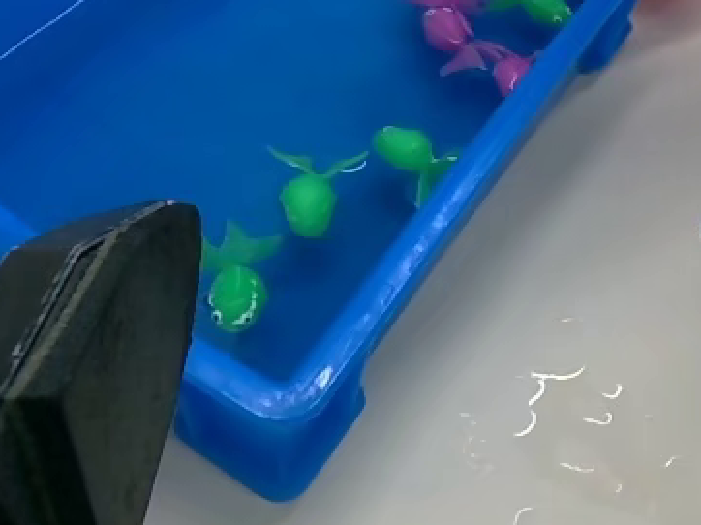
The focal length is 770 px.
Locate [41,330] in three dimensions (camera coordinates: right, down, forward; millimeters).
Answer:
(-25, 6, 64)

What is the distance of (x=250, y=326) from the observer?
0.815ft

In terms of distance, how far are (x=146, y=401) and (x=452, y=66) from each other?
26.0 centimetres

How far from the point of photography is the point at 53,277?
0.070 metres

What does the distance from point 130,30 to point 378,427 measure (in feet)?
0.592

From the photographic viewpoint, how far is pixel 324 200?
264 millimetres

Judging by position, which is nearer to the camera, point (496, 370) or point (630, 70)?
point (496, 370)

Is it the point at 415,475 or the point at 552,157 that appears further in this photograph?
the point at 552,157

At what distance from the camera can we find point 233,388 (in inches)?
7.32

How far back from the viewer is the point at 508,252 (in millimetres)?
278

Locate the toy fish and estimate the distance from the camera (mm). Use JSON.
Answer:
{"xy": [308, 200], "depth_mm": 261}

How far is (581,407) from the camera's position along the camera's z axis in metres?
0.250

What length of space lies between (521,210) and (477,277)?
3.6 centimetres

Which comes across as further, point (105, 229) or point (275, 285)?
point (275, 285)

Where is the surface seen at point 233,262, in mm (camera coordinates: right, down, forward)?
(-38, 0, 256)

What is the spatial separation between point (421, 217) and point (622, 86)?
164 millimetres

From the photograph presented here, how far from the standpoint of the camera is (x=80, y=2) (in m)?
0.302

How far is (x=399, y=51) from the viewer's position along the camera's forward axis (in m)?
0.314
